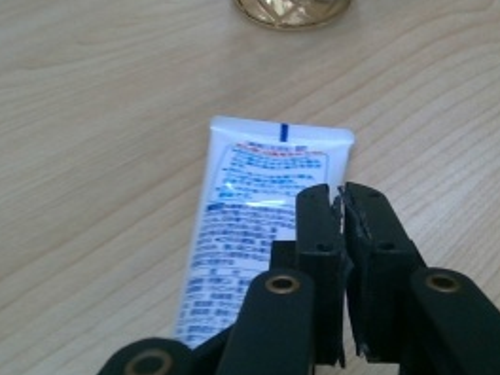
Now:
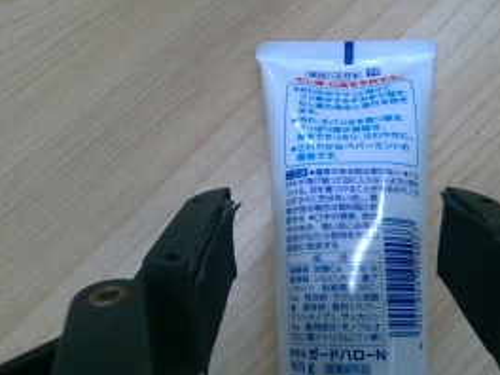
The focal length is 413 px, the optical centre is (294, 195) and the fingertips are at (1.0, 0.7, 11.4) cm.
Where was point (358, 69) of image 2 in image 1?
[290, 145]
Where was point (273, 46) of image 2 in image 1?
[224, 120]
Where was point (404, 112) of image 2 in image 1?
[316, 174]
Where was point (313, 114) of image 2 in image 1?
[241, 167]
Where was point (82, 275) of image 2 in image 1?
[8, 286]
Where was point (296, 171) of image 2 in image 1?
[215, 205]
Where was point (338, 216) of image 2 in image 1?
[240, 240]
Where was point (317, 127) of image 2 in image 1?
[241, 176]
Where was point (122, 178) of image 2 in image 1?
[73, 208]
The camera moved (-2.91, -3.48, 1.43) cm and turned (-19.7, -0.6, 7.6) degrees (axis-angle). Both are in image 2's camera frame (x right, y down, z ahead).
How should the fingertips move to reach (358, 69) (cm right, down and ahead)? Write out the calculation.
In image 1: (290, 145)
Lens distortion: small
Without the rotation = (290, 145) rotated by (19.7, 0.6, -7.6) degrees = (277, -11)
Disparity in x = 277 − 358 = -81 px
Pixels from centre = 277 − 294 = -17 px
Depth = (focal length × move right − pixels from centre × move ahead) / disparity = (413 × (-2.91) − (-17) × 1.43) / (-81) = (-1201.83 − (-24.31)) / (-81) = -1177.52 / (-81) = 14.5 cm
Right of the camera = (x − centre x) × depth / focal length = (358 − 294) × 14.5 / 413 = 2.2 cm
Down from the camera = (y − centre y) × depth / focal length = (69 − 195) × 14.5 / 413 = -4.4 cm
From the fingertips = (right, down, depth) − fingertips = (2.2, -4.4, 14.5) − (1.0, 0.7, 11.4) = (1.2, -5.1, 3.1) cm
Would closing now pinch that exact spot? no
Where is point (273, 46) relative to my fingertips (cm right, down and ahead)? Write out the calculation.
In image 1: (224, 120)
Lens distortion: small
Without the rotation = (224, 120) rotated by (19.7, 0.6, -7.6) degrees = (199, -31)
Disparity in y = -31 − 46 = -77 px
Pixels from centre = -31 − 195 = -226 px
Depth = (focal length × move down − pixels from centre × move ahead) / disparity = (413 × (-3.48) − (-226) × 1.43) / (-77) = (-1437.24 − (-323.18)) / (-77) = -1114.06 / (-77) = 14.5 cm
Right of the camera = (x − centre x) × depth / focal length = (273 − 294) × 14.5 / 413 = -0.7 cm
Down from the camera = (y − centre y) × depth / focal length = (46 − 195) × 14.5 / 413 = -5.2 cm
From the fingertips = (right, down, depth) − fingertips = (-0.7, -5.2, 14.5) − (1.0, 0.7, 11.4) = (-1.7, -5.9, 3.1) cm
Would closing now pinch that exact spot? no
